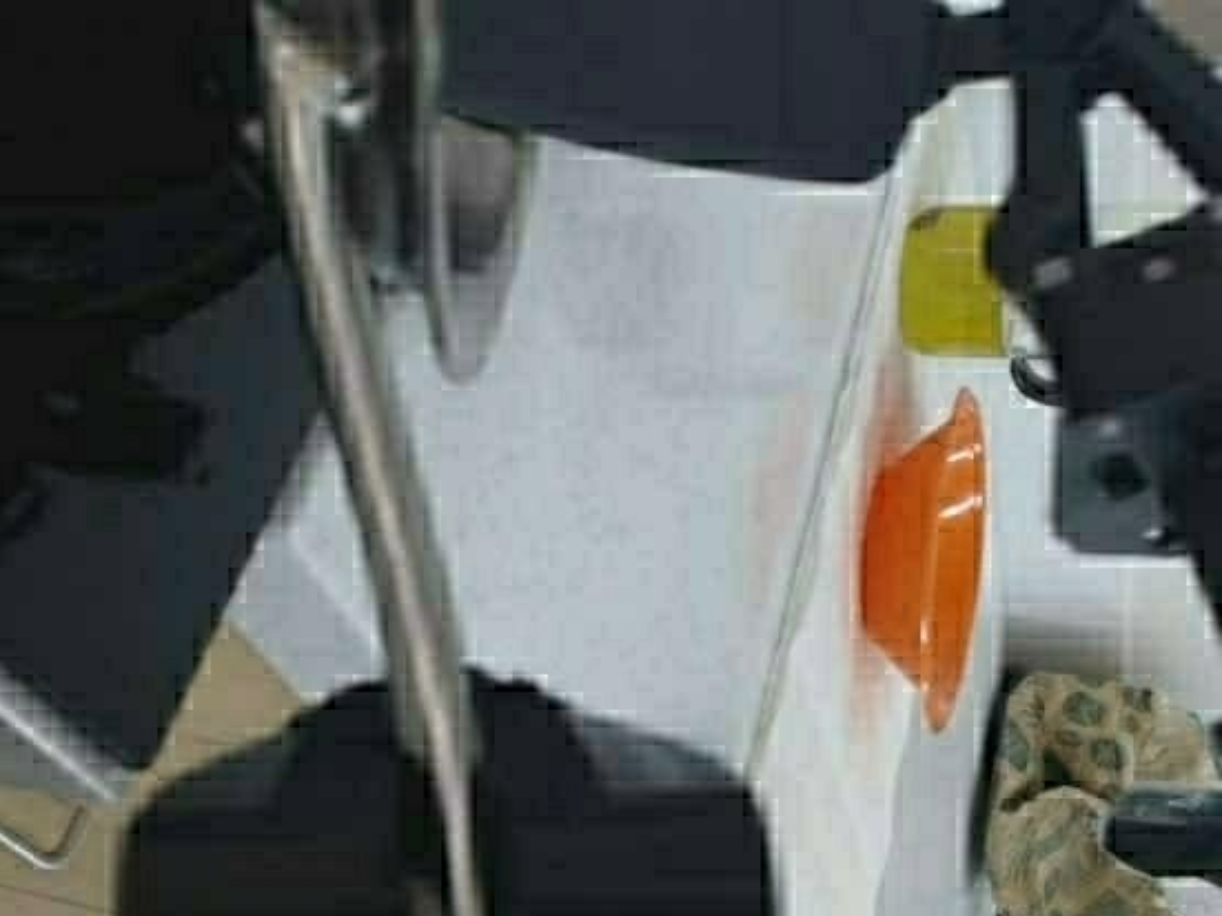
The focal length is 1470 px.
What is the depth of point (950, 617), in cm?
90.0
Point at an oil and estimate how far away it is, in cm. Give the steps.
Pixel: (950, 280)
Edge pixels: (952, 205), (952, 355)
Apparent size = 355 - 205 = 150 px
Actual size ~ 8.8 cm
Depth = focal length * actual size / apparent size = 1470 * 8.8 / 150 = 86.2 cm
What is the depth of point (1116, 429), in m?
0.253
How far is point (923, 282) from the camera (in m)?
0.840
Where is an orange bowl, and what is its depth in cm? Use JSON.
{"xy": [923, 557], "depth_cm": 75.3}
